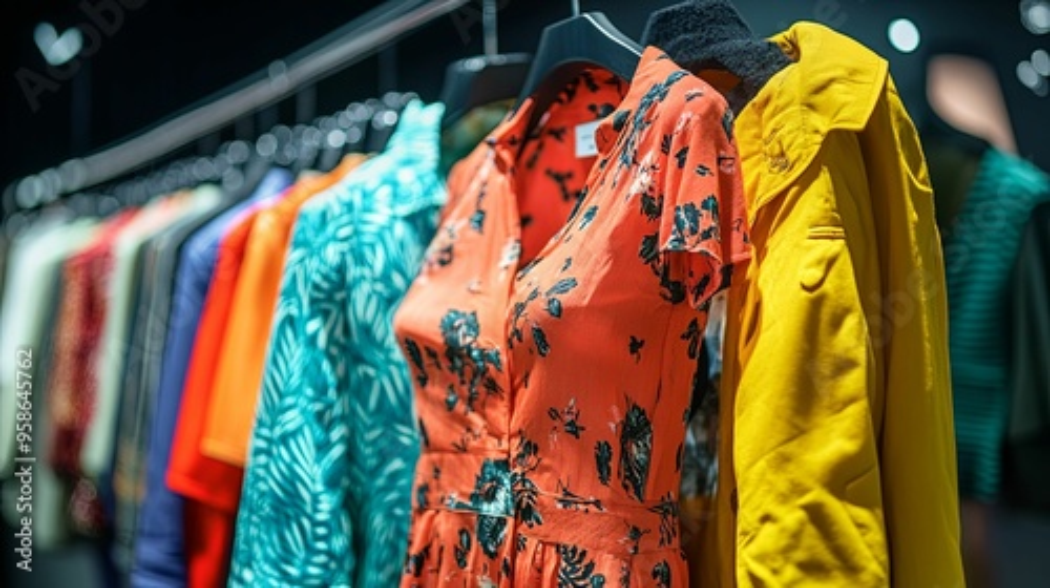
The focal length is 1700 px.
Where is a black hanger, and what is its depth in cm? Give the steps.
Position in the image: (576, 57)
Opposite edges: (519, 95), (620, 32)
Span in pixels = sqrt((620 - 519)^2 + (95 - 32)^2) = 119 px
True span ≈ 13.3 cm
Depth = focal length * true span / span in pixels = 1700 * 13.3 / 119 = 190.0 cm
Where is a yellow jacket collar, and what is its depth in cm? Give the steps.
Position in the image: (805, 106)
Opposite edges: (748, 213), (853, 40)
Span in pixels = sqrt((853 - 748)^2 + (213 - 40)^2) = 202 px
True span ≈ 19.7 cm
Depth = focal length * true span / span in pixels = 1700 * 19.7 / 202 = 165.8 cm
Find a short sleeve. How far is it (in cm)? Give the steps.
Position in the image: (702, 200)
Opposite edges: (702, 89), (704, 307)
Span in pixels = sqrt((704 - 702)^2 + (307 - 89)^2) = 218 px
True span ≈ 21.0 cm
Depth = focal length * true span / span in pixels = 1700 * 21.0 / 218 = 163.8 cm
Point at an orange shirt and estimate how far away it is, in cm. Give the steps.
Position in the image: (255, 324)
Opposite edges: (213, 454), (347, 156)
Span in pixels = sqrt((347 - 213)^2 + (454 - 156)^2) = 327 px
True span ≈ 43.7 cm
Depth = focal length * true span / span in pixels = 1700 * 43.7 / 327 = 227.2 cm
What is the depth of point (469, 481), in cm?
183.7
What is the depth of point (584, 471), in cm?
172.1
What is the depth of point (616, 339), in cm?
168.9
